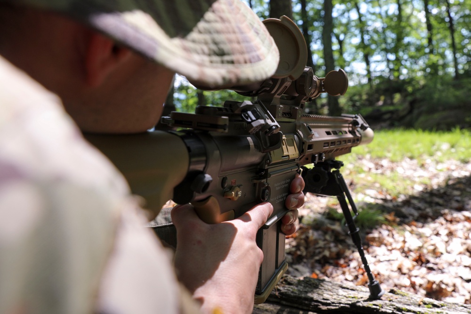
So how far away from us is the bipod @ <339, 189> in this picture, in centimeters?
Depth: 81.5cm.
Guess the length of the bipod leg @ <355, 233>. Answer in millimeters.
It's about 228mm long.
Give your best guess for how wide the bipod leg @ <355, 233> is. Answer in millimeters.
My estimate is 17mm.
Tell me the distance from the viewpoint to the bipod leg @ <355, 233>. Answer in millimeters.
It's 800mm away.
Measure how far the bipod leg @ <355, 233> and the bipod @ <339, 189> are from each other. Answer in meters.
It comes to 0.078m.
